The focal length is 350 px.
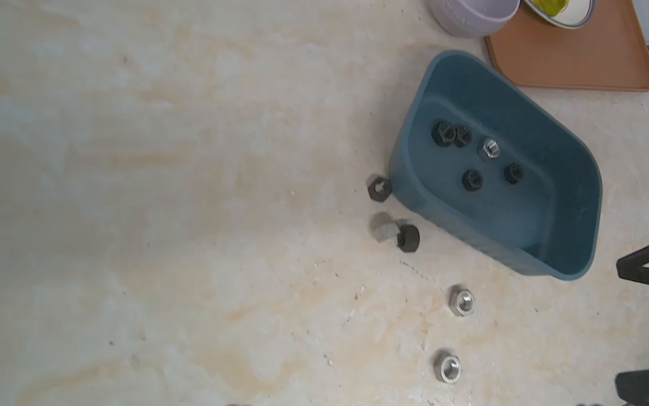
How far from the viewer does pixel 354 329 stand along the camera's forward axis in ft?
1.000

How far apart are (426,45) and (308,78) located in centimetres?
15.9

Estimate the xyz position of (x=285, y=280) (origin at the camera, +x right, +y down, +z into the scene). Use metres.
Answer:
(-0.029, 0.063, 0.304)

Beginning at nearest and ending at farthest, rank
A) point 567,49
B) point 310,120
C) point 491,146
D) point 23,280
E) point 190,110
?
1. point 23,280
2. point 190,110
3. point 310,120
4. point 491,146
5. point 567,49

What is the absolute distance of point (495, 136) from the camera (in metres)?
0.394

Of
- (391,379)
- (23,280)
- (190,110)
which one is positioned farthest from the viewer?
(190,110)

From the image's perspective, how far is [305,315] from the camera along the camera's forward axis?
0.300 metres

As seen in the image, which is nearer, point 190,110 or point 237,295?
point 237,295

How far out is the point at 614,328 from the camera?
37.1cm

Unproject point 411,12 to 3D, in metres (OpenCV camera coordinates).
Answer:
(0.107, -0.215, 0.413)

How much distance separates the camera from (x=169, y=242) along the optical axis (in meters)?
0.294

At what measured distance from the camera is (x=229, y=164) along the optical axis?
0.319 metres

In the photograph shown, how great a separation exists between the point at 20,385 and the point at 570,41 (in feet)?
2.282

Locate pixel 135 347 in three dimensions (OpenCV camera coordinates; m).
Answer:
(-0.127, 0.095, 0.272)

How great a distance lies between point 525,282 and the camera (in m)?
0.358

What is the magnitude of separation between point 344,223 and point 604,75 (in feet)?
1.647

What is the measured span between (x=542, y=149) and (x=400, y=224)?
0.209 meters

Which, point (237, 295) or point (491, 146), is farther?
point (491, 146)

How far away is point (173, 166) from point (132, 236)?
2.25 inches

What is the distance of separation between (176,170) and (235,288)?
0.100 meters

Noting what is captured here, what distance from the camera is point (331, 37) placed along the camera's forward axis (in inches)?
14.82

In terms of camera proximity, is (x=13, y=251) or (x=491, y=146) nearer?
(x=13, y=251)

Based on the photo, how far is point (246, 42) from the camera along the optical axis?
0.353 meters
